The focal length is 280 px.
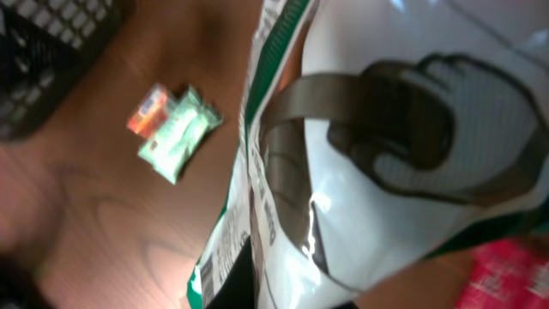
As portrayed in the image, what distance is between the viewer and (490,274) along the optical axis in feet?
1.14

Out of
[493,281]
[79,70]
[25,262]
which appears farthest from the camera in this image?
[79,70]

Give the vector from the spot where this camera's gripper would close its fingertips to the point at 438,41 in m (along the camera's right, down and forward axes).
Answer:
(0.037, -0.059, -0.034)

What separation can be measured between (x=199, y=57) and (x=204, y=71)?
1.16 inches

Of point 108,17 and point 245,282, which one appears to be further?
point 108,17

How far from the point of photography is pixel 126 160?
18.18 inches

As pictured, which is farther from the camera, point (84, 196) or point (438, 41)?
point (84, 196)

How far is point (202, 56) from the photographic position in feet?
1.60

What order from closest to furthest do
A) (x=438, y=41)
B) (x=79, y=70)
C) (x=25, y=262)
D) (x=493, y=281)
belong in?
(x=438, y=41), (x=493, y=281), (x=25, y=262), (x=79, y=70)

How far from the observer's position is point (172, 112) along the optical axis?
0.44 meters

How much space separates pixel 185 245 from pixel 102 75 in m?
0.35

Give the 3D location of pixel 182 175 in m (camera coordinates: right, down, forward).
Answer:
(-0.143, 0.035, 0.444)

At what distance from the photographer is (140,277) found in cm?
41.6

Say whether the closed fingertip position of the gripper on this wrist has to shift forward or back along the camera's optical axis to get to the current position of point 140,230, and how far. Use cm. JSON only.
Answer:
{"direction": "forward", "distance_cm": 33.8}

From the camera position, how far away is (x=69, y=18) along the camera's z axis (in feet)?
1.40

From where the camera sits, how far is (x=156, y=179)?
0.45 metres

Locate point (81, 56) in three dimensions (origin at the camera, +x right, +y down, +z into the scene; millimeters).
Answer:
(-335, -171, 486)

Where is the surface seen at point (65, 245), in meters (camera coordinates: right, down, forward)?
(-0.331, 0.149, 0.442)

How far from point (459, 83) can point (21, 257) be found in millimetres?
618

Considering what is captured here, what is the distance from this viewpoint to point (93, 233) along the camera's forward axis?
17.37 inches

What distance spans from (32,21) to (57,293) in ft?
1.33

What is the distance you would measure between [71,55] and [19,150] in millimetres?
198

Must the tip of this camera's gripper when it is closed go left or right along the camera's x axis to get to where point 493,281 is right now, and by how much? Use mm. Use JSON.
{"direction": "right", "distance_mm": 275}

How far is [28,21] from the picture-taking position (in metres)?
0.38

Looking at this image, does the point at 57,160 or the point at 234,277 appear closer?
the point at 234,277

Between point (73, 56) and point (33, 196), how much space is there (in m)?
0.25

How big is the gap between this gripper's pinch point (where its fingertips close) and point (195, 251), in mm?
357
